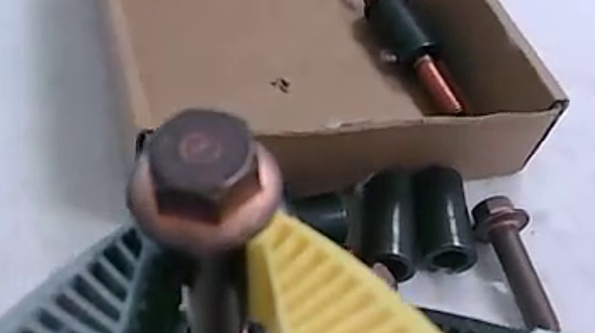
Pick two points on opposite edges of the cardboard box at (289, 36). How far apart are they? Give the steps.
Actual size ≈ 17.1 cm
Edges: (107, 39), (520, 34)
Apparent size = sqrt((520 - 107)^2 + (39 - 34)^2) = 413 px
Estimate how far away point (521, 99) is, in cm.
31.1
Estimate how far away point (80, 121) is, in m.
0.306
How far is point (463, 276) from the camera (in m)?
0.279
